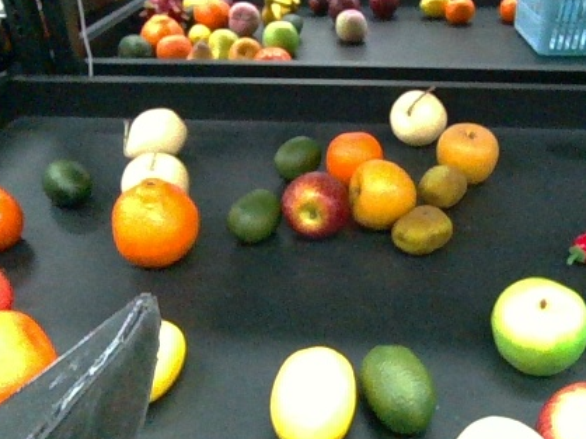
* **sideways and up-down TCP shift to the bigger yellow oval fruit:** 2.8 centimetres to the left; 29.2 centimetres down
